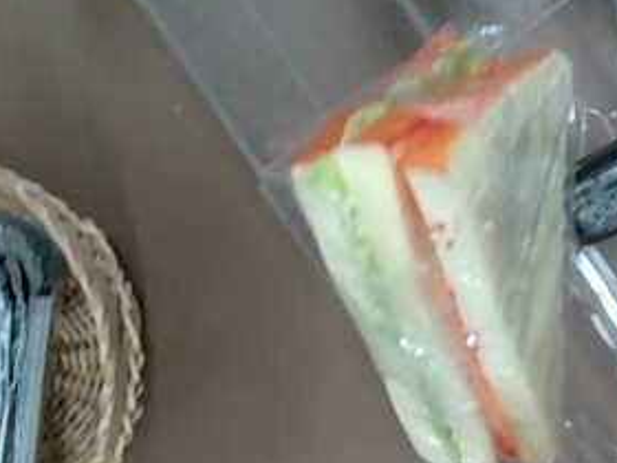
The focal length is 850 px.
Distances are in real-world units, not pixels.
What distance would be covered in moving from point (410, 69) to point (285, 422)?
0.271m

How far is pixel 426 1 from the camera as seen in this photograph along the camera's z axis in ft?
1.440

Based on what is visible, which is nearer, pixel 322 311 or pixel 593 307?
pixel 593 307

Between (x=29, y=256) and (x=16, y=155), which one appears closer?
(x=29, y=256)

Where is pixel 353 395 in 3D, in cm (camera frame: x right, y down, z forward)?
(2.5, 9.0, 46.5)

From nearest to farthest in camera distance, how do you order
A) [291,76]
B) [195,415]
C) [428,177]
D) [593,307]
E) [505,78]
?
[428,177] → [505,78] → [593,307] → [291,76] → [195,415]

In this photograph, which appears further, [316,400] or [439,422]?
[316,400]

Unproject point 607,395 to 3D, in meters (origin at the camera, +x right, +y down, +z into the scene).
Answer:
(0.153, 0.084, 0.416)

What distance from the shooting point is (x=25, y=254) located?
0.438 metres

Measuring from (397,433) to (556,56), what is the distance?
0.841ft

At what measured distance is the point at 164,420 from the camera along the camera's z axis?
1.642 ft

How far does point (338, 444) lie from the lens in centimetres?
46.8

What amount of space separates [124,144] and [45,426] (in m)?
0.164

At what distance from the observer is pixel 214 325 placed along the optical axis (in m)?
0.488

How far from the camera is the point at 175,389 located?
0.498m

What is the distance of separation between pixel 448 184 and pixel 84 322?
13.68 inches

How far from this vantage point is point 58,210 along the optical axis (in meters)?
0.480

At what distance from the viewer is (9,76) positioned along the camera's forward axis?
0.519 metres

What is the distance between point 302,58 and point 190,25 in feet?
0.209

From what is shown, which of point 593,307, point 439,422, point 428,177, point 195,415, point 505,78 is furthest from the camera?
point 195,415

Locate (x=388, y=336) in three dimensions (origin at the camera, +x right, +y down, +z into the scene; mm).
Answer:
(23, 29, 238)

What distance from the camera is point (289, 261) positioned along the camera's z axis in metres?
0.472

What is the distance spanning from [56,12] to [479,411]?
1.166 ft
